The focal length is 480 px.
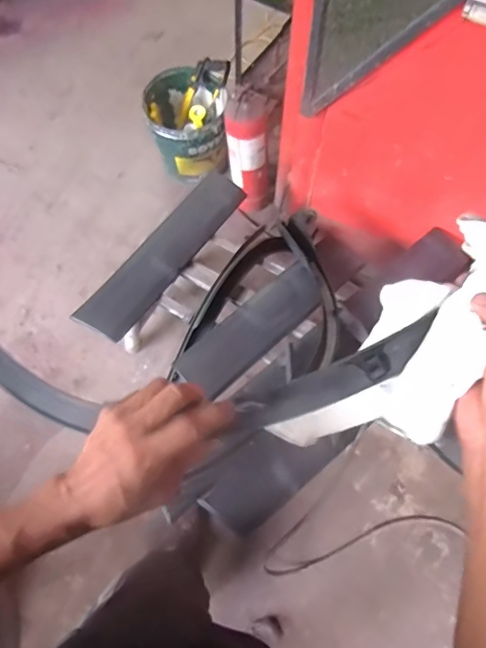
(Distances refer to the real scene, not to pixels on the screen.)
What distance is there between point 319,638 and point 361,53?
141.8 centimetres

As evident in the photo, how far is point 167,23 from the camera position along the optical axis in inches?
83.49

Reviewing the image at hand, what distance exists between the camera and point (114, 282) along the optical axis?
1236 millimetres

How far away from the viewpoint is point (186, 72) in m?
1.658

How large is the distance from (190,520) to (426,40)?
1288 millimetres

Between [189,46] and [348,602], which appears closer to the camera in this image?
[348,602]

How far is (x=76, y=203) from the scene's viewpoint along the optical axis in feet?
5.949

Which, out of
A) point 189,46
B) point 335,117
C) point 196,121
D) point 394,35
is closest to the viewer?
point 394,35

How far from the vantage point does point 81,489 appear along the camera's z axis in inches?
15.32

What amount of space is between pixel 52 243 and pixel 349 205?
104.9cm

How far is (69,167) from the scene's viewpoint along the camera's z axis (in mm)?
1856

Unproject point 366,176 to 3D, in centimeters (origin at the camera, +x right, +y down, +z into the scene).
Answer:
(34.3, -40.9, 133.0)

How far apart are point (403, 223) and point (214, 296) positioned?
23.51 inches

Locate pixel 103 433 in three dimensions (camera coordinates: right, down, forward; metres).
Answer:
(-0.116, 0.091, 0.395)

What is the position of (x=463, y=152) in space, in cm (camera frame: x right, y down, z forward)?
(51.9, -40.4, 112.5)

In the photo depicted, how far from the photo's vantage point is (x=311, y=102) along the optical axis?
3.885 feet

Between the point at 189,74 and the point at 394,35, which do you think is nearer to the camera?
the point at 394,35

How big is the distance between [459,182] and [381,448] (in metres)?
0.781

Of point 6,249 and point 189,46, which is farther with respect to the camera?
point 189,46

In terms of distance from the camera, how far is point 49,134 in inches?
76.26

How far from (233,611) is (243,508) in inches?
16.37

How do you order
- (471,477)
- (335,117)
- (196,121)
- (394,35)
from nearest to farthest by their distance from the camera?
(471,477) < (394,35) < (335,117) < (196,121)

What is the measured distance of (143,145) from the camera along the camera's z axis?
1873 mm
